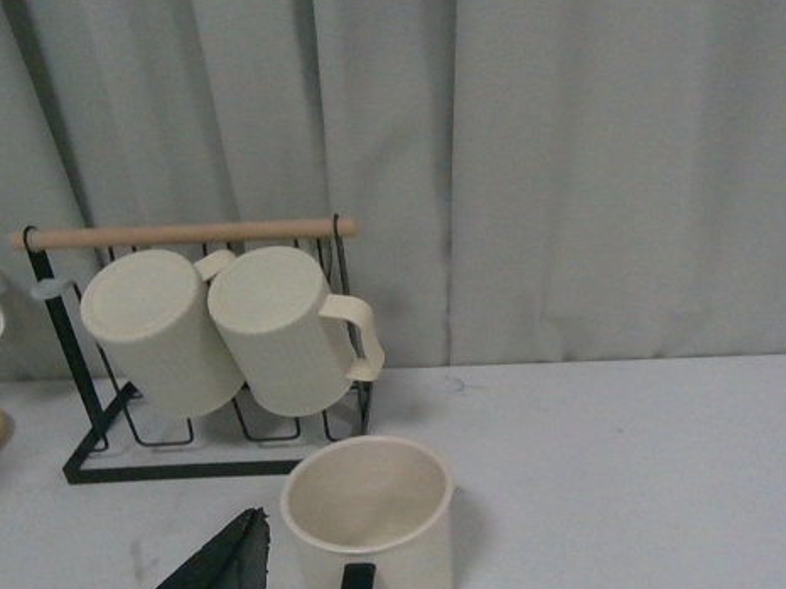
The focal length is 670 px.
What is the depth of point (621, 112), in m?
0.498
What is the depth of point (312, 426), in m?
0.550
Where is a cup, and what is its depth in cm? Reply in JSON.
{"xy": [366, 502], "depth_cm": 43.1}
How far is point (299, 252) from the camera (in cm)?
43.1
